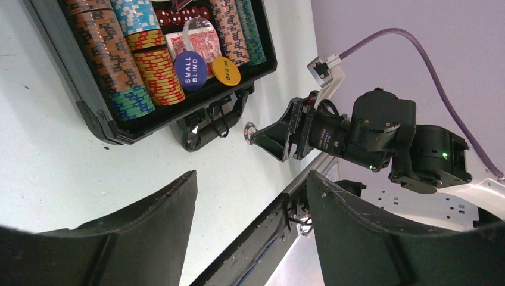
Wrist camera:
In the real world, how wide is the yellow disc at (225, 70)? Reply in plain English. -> Looks like 4.5cm.
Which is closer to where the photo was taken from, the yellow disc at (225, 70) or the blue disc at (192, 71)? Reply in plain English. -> That's the blue disc.
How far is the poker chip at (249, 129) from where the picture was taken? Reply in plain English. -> About 47.1cm from the camera.
